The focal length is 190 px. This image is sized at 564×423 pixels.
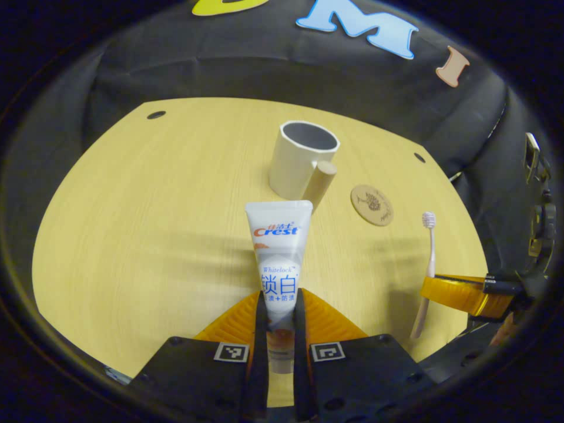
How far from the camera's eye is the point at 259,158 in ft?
0.956

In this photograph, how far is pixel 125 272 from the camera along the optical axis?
0.148 m

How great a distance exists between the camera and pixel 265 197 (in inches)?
9.86

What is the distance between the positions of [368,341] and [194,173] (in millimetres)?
284

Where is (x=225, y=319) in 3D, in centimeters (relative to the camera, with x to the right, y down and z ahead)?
(-3.4, 7.4, 9.2)

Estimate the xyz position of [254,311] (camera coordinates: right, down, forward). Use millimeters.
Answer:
(-17, 73, 104)

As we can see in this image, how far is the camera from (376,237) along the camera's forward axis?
0.251m

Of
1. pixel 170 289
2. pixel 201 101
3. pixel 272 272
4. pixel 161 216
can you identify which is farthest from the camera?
pixel 201 101

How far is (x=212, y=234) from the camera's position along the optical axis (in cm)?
20.4

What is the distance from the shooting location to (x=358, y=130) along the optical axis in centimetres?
45.4

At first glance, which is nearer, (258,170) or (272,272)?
(272,272)

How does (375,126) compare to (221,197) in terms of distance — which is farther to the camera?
(375,126)

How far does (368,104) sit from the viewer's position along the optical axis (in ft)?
1.461

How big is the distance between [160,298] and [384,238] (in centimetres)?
30.8

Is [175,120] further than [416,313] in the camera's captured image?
Yes

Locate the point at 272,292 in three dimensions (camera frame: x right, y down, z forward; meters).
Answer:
(-0.006, 0.059, 0.110)

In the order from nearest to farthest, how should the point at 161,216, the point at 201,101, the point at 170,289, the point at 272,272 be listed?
1. the point at 272,272
2. the point at 170,289
3. the point at 161,216
4. the point at 201,101

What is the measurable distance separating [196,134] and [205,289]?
304 mm

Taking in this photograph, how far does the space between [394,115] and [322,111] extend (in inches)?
9.69

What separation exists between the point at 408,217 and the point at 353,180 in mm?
131

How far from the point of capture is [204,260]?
0.185 meters

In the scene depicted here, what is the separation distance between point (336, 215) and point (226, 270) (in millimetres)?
169

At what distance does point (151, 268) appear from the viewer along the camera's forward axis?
162mm
